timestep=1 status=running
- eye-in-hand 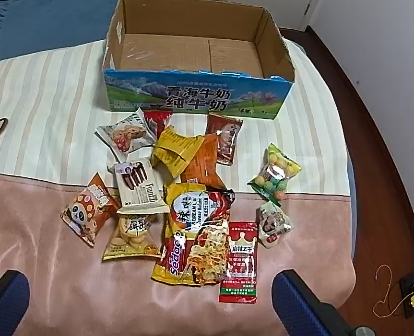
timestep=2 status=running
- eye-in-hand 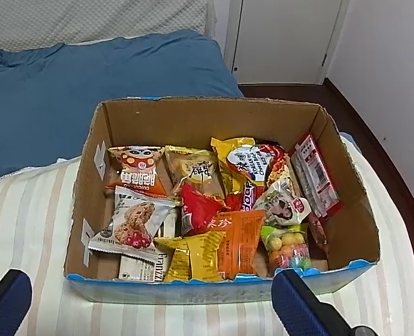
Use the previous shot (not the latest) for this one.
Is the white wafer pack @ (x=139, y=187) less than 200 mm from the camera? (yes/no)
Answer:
No
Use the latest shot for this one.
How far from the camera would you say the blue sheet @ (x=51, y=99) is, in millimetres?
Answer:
1061
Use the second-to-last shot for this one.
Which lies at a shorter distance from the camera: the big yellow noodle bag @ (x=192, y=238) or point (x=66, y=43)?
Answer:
big yellow noodle bag @ (x=192, y=238)
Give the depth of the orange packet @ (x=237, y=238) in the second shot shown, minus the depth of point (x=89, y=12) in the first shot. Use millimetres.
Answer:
-830
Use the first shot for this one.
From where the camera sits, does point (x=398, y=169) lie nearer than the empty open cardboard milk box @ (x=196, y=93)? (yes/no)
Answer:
No
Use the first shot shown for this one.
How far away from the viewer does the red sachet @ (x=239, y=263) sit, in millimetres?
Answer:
421
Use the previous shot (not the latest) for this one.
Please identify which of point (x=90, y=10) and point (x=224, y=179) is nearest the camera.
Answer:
point (x=224, y=179)
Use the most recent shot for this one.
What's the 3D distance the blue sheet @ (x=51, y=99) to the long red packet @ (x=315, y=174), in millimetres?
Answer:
1057
